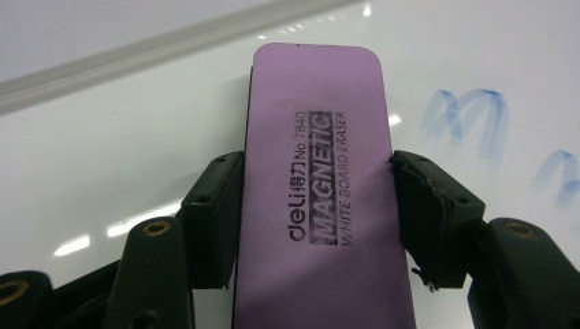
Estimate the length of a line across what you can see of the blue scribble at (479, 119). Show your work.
Real span ~ 3.8 cm
Edge pixels: (430, 101), (507, 129)
Span in the image = sqrt((507 - 430)**2 + (129 - 101)**2) = 82 px
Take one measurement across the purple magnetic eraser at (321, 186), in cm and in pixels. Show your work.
Real span ~ 4.3 cm
Edge pixels: (245, 186), (393, 186)
Span in the image = 393 - 245 = 148 px
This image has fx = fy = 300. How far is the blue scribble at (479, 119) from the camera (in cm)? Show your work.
Distance from the camera = focal length * real span / span in the image = 300 * 3.8 / 82 = 13.9 cm
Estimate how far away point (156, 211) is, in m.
0.12
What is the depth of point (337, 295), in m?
0.07
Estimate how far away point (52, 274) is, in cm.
10.8
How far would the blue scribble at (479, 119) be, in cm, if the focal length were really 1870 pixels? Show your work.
Distance from the camera = focal length * real span / span in the image = 1870 * 3.8 / 82 = 86.7 cm
